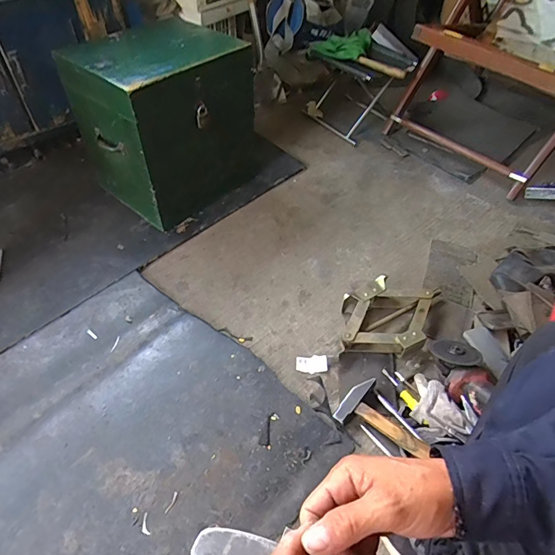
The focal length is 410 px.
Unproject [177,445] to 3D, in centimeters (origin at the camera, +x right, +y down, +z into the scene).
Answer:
(-17.5, 29.3, 71.3)

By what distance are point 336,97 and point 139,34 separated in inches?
26.68

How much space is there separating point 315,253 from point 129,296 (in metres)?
0.46

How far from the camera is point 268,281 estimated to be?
0.98 meters

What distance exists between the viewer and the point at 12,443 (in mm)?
696

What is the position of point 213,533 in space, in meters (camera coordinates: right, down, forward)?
(-0.054, 0.217, 0.347)

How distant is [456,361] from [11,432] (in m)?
0.80

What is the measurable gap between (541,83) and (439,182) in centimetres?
38.5

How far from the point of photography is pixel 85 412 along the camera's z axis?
2.435ft

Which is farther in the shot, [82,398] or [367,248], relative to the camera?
[367,248]

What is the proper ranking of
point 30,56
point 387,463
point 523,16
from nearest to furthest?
point 387,463 → point 523,16 → point 30,56

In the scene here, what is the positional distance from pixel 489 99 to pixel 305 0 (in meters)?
0.59

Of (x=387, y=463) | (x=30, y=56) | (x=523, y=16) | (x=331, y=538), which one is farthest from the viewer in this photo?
(x=30, y=56)

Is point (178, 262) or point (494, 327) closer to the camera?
point (494, 327)

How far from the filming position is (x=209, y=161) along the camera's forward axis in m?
1.00

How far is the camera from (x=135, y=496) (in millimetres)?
655

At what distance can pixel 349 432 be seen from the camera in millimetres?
751

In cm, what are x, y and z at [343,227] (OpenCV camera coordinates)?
(17.7, -13.4, 109.5)

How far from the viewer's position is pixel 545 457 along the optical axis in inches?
11.03

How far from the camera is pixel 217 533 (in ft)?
1.14

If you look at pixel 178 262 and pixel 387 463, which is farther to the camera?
pixel 178 262

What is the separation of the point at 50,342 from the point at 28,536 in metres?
0.34

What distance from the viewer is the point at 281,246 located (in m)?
1.05
